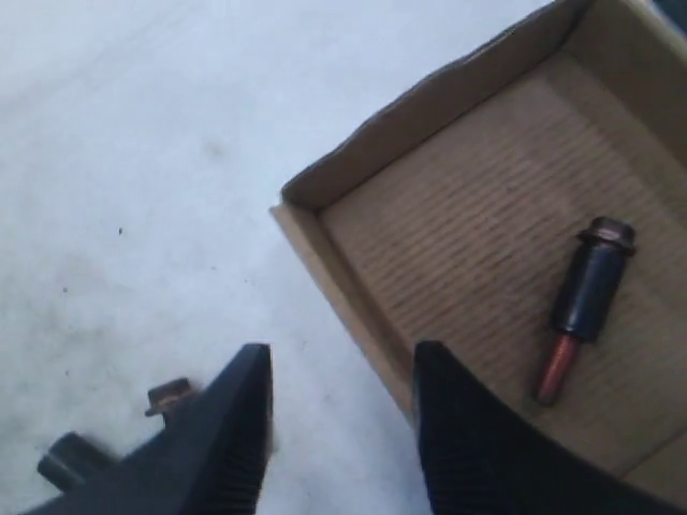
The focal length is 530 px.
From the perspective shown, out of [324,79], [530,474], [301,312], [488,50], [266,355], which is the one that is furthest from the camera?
[324,79]

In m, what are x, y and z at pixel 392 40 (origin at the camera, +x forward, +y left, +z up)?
(0.249, -0.023, 0.091)

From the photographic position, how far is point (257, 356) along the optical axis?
0.342 feet

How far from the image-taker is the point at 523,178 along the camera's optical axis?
230mm

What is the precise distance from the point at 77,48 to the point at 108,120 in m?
0.04

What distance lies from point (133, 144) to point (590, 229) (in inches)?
8.01

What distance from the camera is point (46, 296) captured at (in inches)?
9.07

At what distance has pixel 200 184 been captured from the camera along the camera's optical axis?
0.781ft

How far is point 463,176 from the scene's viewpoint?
0.23 m

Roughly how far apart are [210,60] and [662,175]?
0.20m

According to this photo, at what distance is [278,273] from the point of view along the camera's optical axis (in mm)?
227

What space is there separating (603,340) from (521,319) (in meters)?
0.03

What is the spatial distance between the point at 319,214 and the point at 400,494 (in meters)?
0.12

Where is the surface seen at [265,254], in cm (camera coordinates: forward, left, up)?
(22.9, 3.4, -1.0)

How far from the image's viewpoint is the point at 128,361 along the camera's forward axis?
223mm

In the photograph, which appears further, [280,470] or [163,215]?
[163,215]

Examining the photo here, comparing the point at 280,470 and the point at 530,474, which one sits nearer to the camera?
the point at 530,474

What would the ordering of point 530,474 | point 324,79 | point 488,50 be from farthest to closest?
point 324,79 > point 488,50 > point 530,474

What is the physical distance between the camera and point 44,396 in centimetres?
22.1

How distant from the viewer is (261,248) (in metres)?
0.23

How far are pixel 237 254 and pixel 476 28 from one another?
0.15 meters

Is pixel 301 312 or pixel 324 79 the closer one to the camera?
pixel 301 312

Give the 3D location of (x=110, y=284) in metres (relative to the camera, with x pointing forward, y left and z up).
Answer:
(0.230, 0.102, -0.023)
